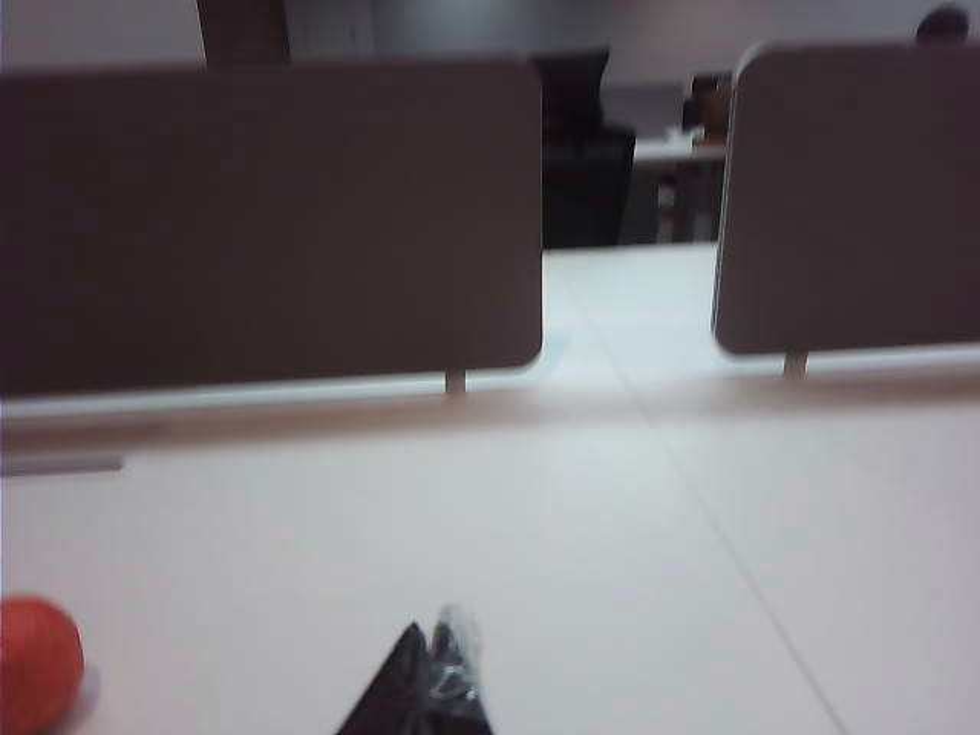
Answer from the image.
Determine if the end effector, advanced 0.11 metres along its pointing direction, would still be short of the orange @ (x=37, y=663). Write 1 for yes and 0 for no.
1

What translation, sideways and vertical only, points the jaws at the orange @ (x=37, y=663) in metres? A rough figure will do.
Left: 0.24 metres, down: 0.24 metres.

